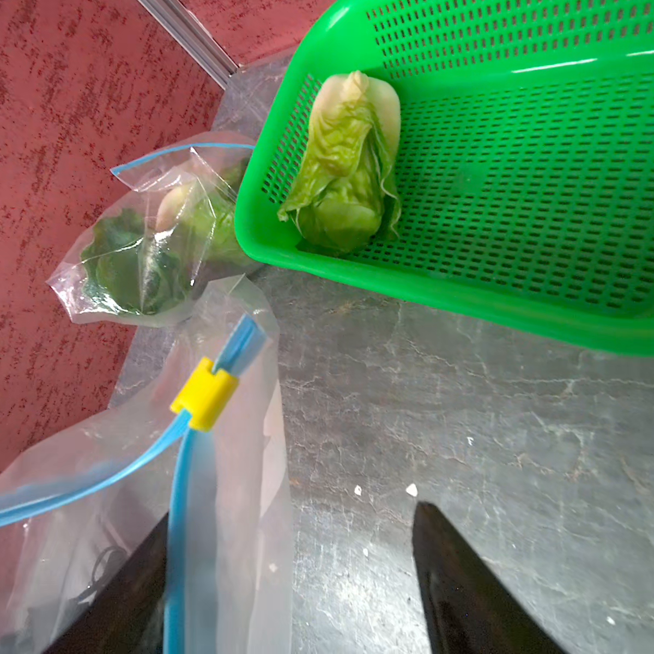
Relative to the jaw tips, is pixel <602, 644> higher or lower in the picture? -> Lower
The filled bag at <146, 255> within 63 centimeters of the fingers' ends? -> Yes
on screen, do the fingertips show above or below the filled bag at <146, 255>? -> Below
